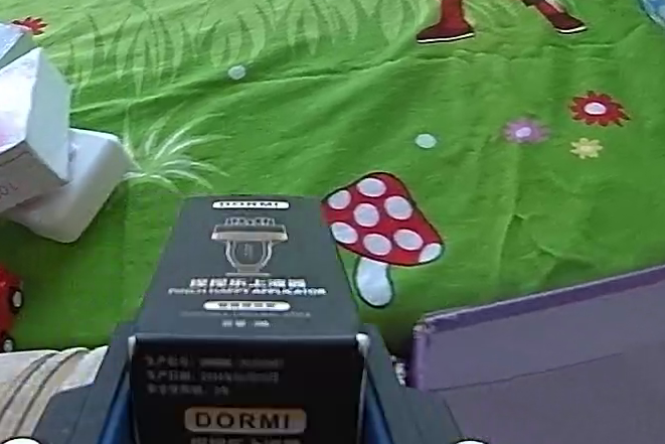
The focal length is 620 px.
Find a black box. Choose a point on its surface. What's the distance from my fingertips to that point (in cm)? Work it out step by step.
Where the fingertips would meet: at (254, 346), depth ~ 12.9 cm
Black box: at (247, 356), depth ~ 9.6 cm
Forward = object depth - fingertip depth = 9.6 - 12.9 = -3.3 cm
Right of the fingertips ~ -0.1 cm
Down from the fingertips ~ -0.8 cm
Straight-line distance = sqrt(forward**2 + right**2 + down**2) = sqrt((-3.3)**2 + (-0.1)**2 + (-0.8)**2) = 3.4 cm
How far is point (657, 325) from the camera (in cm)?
28.9
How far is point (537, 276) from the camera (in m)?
0.259
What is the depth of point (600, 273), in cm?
25.3
